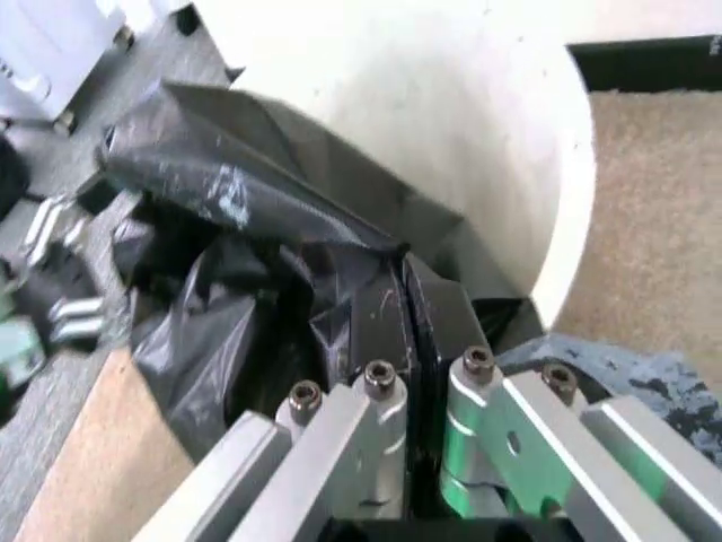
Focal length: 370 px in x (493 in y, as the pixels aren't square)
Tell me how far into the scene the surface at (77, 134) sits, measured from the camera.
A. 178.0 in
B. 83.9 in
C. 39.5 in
C

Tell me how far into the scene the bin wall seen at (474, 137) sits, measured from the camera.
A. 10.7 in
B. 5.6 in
A

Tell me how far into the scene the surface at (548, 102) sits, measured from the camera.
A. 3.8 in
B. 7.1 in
B

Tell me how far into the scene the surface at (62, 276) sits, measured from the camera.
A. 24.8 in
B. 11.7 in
B

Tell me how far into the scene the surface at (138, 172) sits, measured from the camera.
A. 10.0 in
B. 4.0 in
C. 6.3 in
C

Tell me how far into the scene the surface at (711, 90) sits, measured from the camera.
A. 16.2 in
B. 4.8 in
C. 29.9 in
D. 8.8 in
A

